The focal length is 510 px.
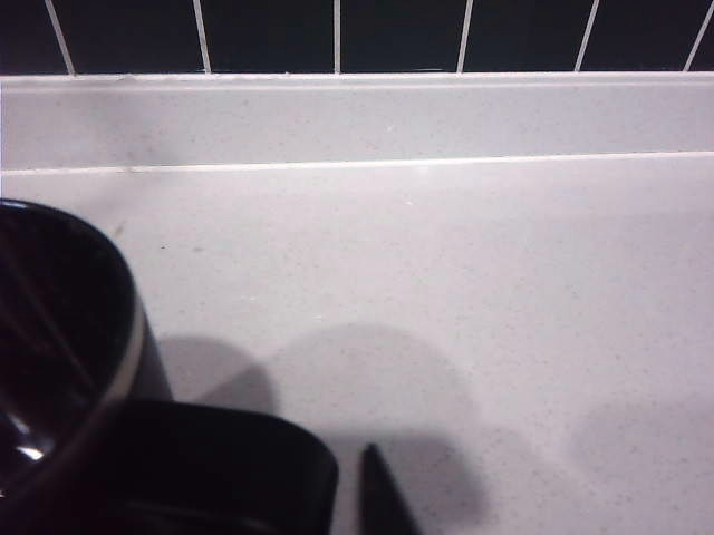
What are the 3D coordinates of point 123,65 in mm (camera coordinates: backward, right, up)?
(-294, -139, 116)

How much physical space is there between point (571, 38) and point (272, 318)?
9.81 inches

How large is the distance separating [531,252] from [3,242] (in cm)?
23.7

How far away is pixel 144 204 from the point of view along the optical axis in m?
0.30

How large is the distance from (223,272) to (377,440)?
0.12 metres

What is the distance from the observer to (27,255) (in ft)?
0.37

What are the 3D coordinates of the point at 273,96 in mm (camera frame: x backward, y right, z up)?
(-304, -54, 101)

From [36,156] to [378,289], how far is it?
230 mm

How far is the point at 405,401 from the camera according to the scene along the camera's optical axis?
0.20 m

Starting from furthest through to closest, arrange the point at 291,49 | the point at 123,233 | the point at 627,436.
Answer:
the point at 291,49, the point at 123,233, the point at 627,436

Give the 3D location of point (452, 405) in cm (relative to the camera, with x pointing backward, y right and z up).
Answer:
(-20.0, 3.5, -5.5)

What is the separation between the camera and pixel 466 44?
30.8cm

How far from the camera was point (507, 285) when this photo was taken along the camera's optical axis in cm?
25.5

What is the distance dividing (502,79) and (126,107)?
0.23 meters

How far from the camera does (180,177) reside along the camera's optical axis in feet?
1.05

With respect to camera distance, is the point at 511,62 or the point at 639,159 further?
the point at 639,159

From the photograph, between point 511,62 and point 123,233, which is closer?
point 123,233

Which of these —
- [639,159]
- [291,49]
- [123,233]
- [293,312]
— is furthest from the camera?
[639,159]

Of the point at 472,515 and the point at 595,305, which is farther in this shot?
the point at 595,305

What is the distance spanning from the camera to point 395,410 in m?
0.20

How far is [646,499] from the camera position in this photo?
0.571ft

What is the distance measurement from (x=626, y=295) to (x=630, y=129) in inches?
5.99

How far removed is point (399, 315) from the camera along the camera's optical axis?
0.776 ft
